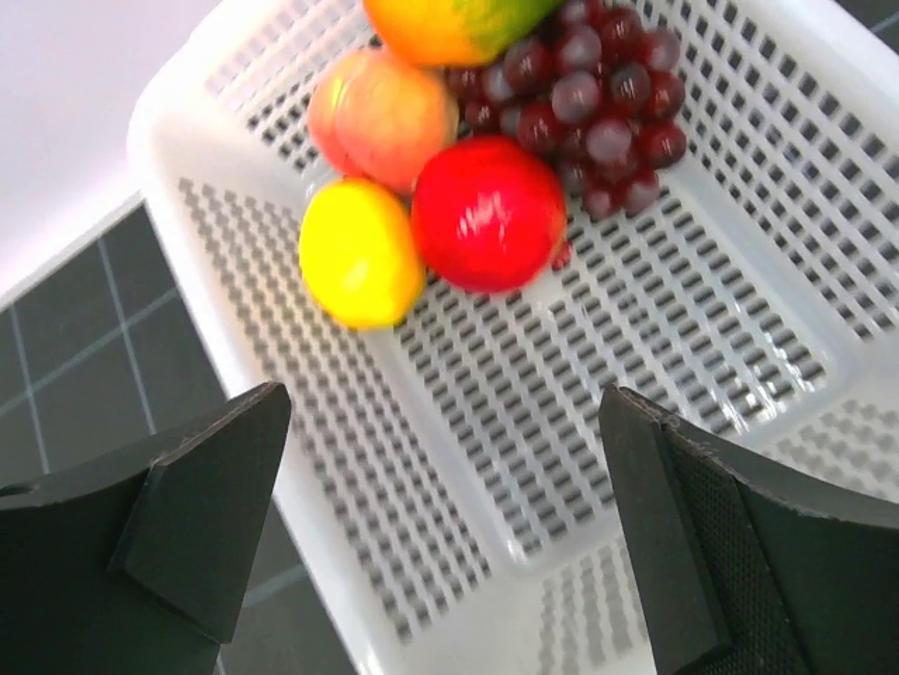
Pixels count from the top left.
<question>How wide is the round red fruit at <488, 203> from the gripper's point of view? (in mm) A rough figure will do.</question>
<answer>About 70 millimeters.</answer>
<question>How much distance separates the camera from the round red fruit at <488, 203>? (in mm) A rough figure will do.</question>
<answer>About 236 millimeters.</answer>
